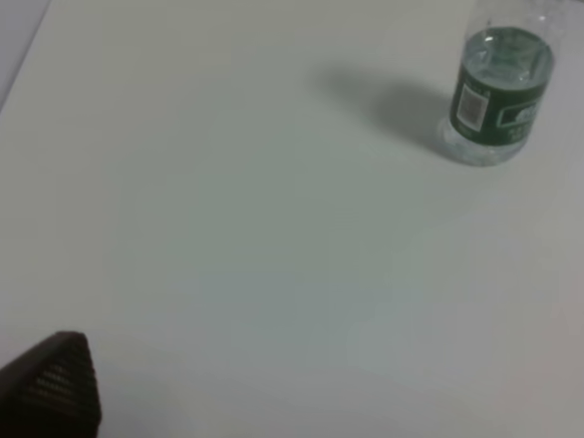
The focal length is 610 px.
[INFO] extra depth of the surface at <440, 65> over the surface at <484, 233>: 11cm
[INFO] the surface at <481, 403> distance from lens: 33cm
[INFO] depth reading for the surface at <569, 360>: 34cm
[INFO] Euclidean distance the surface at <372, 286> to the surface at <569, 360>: 12cm
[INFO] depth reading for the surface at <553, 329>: 35cm
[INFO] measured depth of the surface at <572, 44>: 53cm
